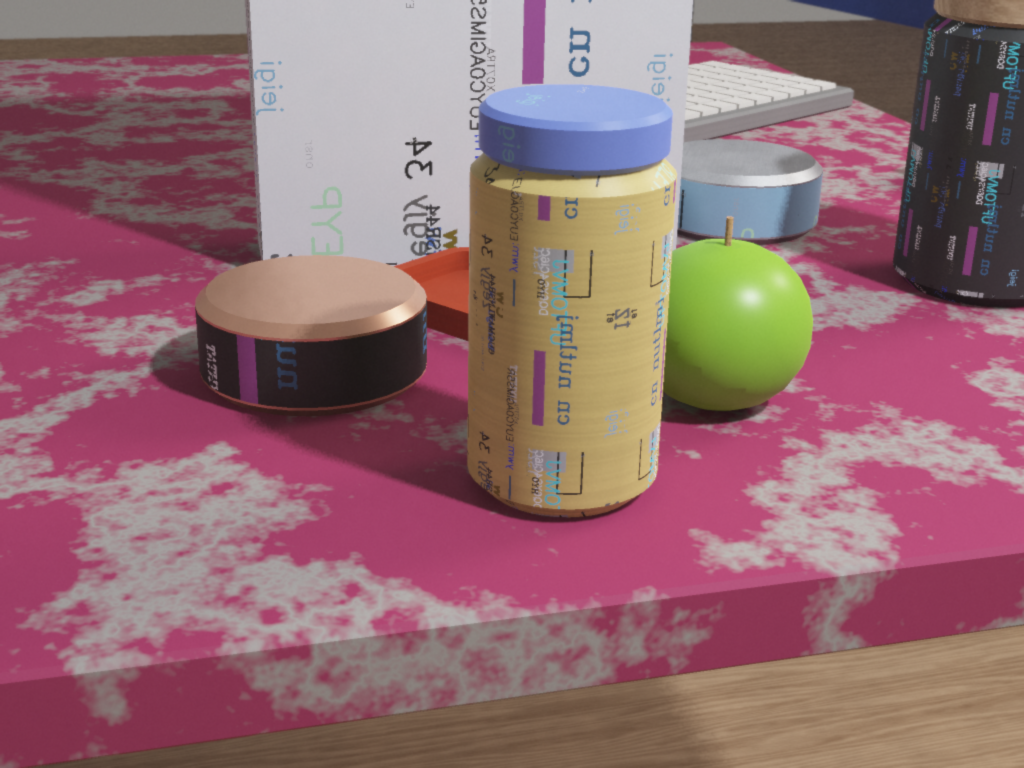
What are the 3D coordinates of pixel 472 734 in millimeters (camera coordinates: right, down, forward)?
(-37, 327, 1309)

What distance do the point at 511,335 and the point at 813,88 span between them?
0.638 meters

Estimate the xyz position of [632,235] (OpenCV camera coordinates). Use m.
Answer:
(0.034, -0.042, 0.395)

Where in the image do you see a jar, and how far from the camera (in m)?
[568, 295], 0.398 m

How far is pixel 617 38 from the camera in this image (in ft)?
2.066

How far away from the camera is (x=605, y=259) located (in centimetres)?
39.5

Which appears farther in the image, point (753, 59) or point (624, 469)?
point (753, 59)

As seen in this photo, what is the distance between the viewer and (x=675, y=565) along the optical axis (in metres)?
0.407

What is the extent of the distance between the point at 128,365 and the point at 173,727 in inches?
7.99

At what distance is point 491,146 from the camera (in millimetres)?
397

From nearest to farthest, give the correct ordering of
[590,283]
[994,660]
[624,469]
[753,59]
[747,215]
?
[590,283]
[624,469]
[747,215]
[753,59]
[994,660]

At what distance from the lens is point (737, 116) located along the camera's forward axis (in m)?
0.912

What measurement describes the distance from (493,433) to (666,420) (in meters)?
0.097

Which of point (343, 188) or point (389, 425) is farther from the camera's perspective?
point (343, 188)

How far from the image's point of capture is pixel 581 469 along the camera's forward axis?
420 mm

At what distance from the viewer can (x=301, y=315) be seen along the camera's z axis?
0.491m

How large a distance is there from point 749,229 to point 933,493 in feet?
0.857

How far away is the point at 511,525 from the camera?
0.427 meters
